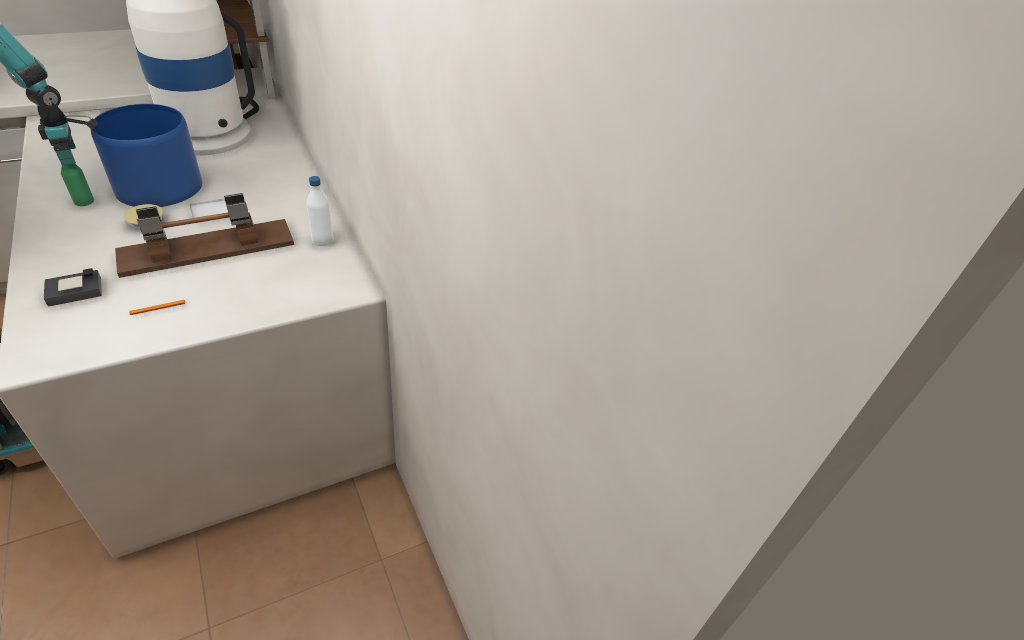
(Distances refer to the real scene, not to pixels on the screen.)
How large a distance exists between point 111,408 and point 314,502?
82.4 cm

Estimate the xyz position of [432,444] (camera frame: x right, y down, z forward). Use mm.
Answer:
(-226, 355, 1776)

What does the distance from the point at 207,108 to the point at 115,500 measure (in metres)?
1.385

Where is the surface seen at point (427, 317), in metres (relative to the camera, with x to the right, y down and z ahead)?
(-0.203, -0.006, 1.496)

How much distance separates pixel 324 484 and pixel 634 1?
2.115 meters

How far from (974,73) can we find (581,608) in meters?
0.961

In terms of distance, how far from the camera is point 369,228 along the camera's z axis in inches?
72.19

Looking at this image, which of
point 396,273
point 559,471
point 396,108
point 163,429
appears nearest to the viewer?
point 559,471

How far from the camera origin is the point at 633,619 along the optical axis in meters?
0.893

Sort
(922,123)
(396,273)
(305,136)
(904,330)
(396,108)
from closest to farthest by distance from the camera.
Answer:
1. (922,123)
2. (904,330)
3. (396,108)
4. (396,273)
5. (305,136)

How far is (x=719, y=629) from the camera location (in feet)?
2.616

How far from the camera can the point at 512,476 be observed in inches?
47.94

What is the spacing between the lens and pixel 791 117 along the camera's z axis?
1.504 ft

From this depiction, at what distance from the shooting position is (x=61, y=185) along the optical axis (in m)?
2.141

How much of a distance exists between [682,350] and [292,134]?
2.334 m

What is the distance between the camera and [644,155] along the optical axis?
0.620m

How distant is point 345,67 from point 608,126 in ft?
3.908

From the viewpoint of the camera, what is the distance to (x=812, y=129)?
445mm

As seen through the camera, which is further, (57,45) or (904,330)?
(57,45)

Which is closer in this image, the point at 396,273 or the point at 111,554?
the point at 396,273

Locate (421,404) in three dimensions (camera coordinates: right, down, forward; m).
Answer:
(-0.258, 0.241, 1.779)

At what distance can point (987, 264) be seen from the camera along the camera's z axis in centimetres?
38.9

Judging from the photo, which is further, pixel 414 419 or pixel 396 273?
pixel 414 419
